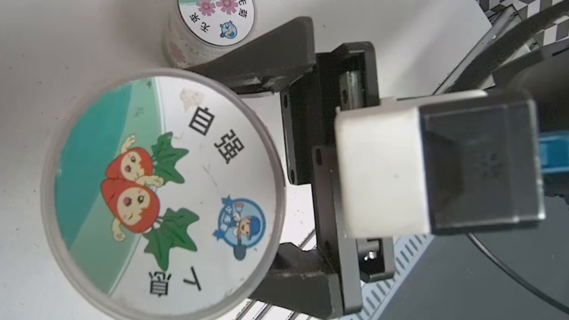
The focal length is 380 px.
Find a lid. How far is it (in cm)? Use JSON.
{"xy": [164, 181], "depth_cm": 14.1}
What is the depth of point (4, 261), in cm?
35.0
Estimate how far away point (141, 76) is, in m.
0.14
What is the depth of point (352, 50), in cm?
16.8
